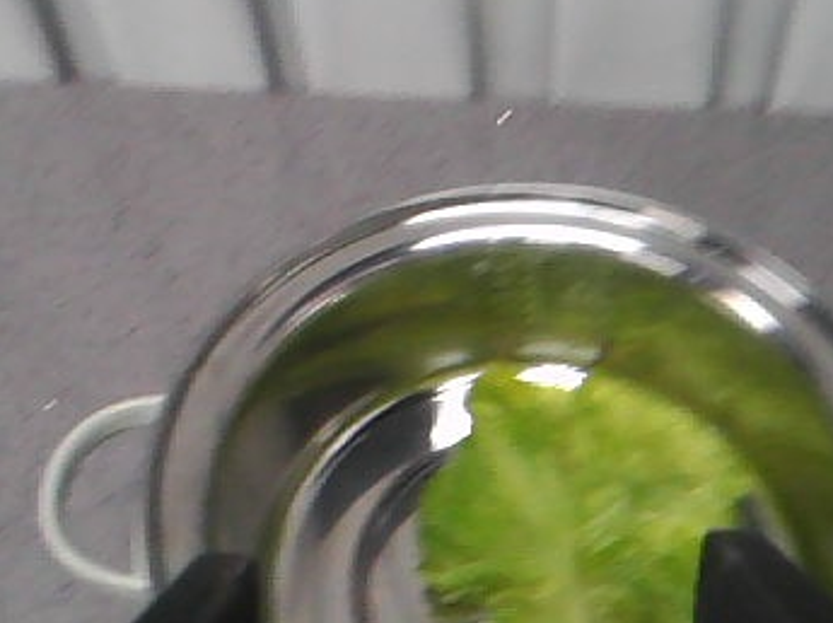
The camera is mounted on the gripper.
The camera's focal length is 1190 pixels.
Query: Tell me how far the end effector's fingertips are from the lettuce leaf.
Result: 0.299 m
